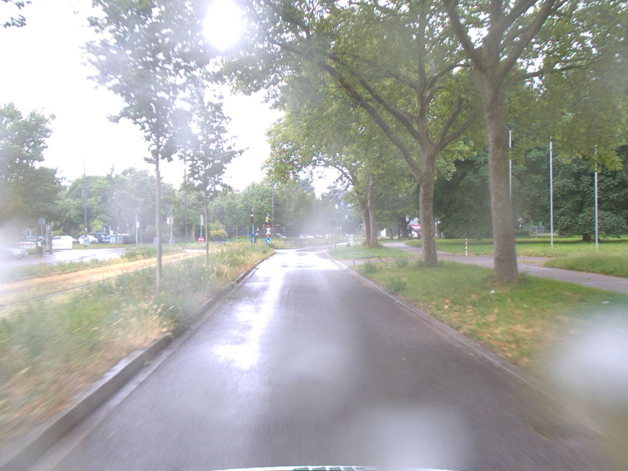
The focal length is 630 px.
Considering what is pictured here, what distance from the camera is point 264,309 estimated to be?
1291 centimetres

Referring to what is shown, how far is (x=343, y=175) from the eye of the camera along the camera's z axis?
5279 centimetres

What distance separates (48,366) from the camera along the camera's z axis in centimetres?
611

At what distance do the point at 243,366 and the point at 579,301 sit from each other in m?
7.65

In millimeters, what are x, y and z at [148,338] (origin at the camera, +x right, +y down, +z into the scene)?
(-2173, 1280, 8290)

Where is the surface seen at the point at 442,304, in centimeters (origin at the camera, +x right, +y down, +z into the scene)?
(265, 137, 1312)

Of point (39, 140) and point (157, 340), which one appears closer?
point (157, 340)

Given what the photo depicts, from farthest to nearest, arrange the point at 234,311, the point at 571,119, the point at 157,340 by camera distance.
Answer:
the point at 571,119 > the point at 234,311 > the point at 157,340

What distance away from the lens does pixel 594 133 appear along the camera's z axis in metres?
22.6

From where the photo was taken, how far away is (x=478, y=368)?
24.4ft

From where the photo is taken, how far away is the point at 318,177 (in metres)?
56.7

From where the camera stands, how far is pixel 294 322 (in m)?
11.1

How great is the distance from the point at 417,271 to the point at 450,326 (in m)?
11.5

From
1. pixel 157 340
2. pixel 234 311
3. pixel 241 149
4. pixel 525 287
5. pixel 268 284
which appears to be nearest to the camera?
pixel 157 340

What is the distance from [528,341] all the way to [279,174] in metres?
46.3

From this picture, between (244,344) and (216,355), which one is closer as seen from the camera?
(216,355)

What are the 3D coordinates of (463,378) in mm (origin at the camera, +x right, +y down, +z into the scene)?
(1628, 1481, 6906)

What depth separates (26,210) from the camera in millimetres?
47485

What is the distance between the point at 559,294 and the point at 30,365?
10.9 m

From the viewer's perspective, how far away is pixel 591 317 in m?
9.94

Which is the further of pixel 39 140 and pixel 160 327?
pixel 39 140

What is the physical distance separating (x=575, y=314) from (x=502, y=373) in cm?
360

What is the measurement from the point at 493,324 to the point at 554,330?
1.39m
